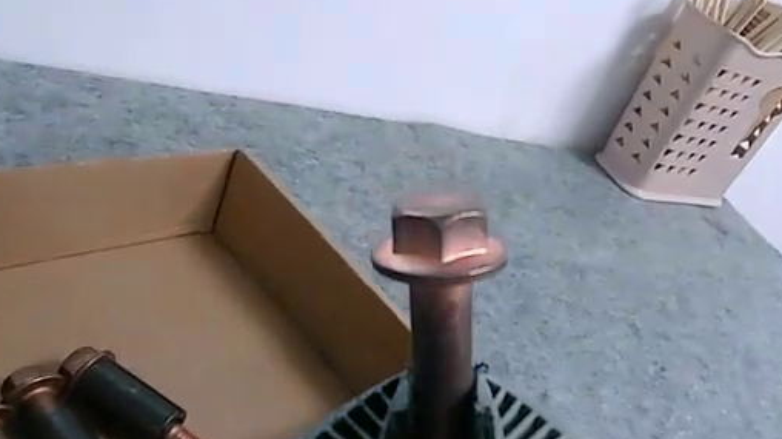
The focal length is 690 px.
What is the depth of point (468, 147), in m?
0.569
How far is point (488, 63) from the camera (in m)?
0.546
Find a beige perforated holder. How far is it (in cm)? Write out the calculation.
Position in the image: (718, 110)
Edges: (659, 199), (747, 44)
Size in pixels = √((747 − 659)² + (199 − 44)²) = 178 px
Physical size ≈ 15.1 cm
Depth = focal length × physical size ÷ size in pixels = 690 × 15.1 ÷ 178 = 58.5 cm
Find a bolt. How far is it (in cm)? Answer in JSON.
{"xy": [441, 333], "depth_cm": 11.4}
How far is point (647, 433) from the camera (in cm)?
38.6
